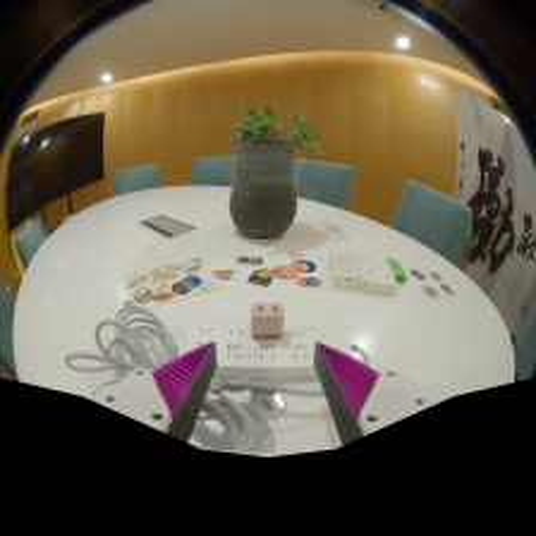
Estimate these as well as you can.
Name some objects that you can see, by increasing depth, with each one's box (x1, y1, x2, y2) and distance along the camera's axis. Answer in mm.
green plant: [232, 108, 325, 156], 424 mm
colorful sticker: [249, 268, 273, 287], 444 mm
green plastic object: [385, 258, 407, 282], 452 mm
colorful sticker: [273, 266, 299, 280], 465 mm
colorful sticker: [292, 261, 316, 273], 485 mm
dark ceramic vase: [230, 141, 297, 239], 513 mm
teal chair: [292, 158, 354, 211], 1369 mm
teal chair: [115, 163, 160, 196], 1445 mm
teal chair: [191, 156, 237, 187], 1549 mm

